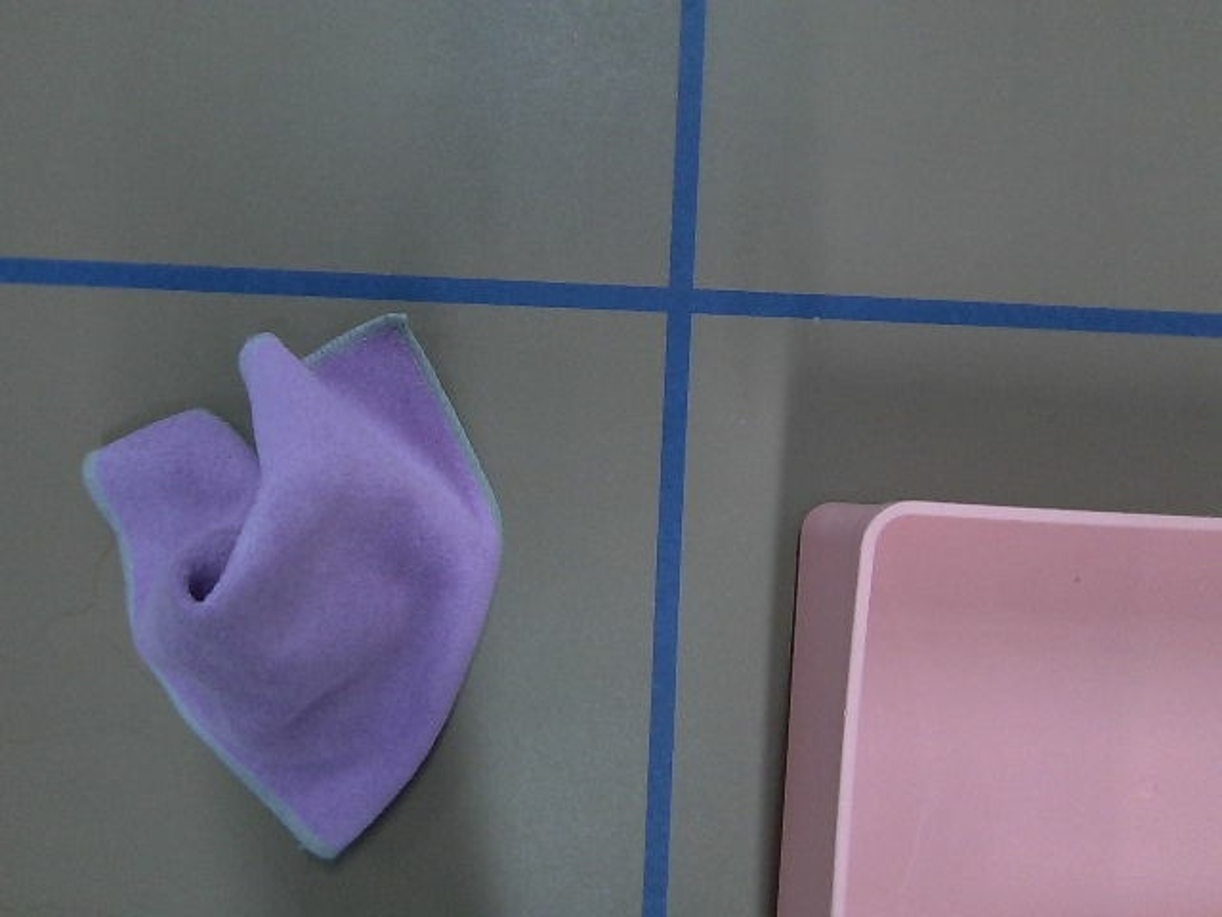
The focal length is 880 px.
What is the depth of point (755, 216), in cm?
36.2
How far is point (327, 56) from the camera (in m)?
0.352
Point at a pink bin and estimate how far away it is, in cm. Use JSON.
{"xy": [1032, 705], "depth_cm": 37.2}
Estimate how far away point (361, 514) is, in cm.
30.6
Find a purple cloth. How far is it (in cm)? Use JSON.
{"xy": [314, 595], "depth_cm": 29.9}
